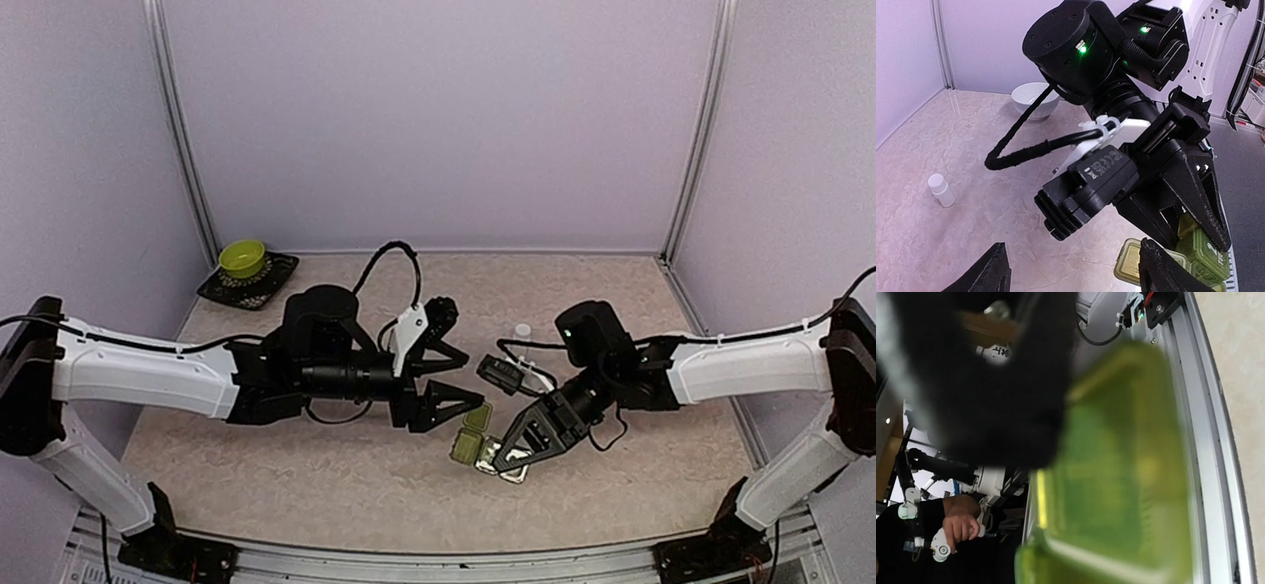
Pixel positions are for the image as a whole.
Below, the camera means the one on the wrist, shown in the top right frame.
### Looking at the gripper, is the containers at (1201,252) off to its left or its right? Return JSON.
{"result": "right"}

